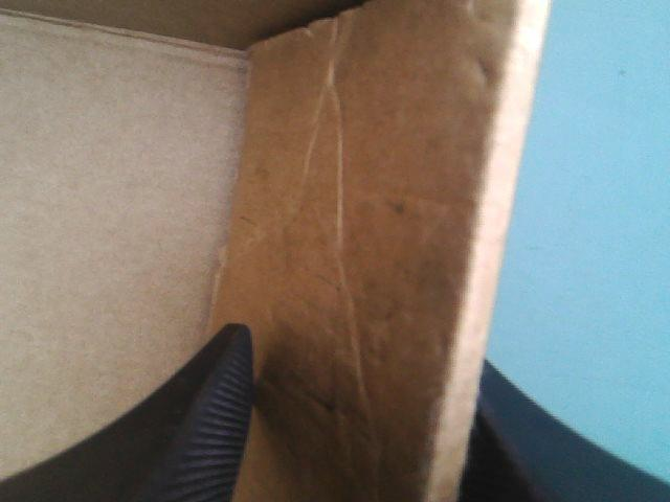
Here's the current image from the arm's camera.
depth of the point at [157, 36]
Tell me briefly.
It's 16.2 cm away.
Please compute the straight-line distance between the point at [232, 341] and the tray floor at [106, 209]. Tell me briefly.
Just about 8.4 cm.
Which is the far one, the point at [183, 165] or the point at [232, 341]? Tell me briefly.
Looks like the point at [183, 165].
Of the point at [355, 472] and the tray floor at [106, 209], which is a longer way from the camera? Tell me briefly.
Looks like the tray floor at [106, 209].
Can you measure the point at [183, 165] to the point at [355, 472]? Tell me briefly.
Roughly 11.1 cm in a straight line.
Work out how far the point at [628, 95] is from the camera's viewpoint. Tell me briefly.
Around 17.6 cm.
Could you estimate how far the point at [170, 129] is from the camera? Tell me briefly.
Its depth is about 16.6 cm.
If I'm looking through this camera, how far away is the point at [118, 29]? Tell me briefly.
Its depth is about 16.3 cm.
